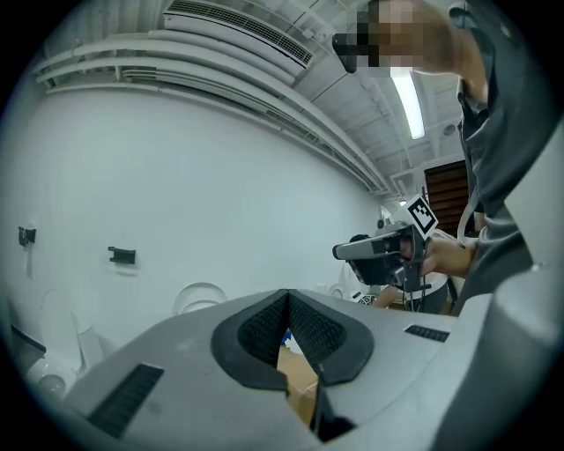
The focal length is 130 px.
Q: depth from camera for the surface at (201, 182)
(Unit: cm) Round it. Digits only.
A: 88
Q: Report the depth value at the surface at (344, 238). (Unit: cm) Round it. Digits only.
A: 178
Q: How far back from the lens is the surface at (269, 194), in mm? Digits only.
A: 1195
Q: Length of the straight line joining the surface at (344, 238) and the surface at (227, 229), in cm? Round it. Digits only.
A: 153
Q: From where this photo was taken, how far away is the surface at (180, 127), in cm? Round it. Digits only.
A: 79
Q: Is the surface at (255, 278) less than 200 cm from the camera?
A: yes
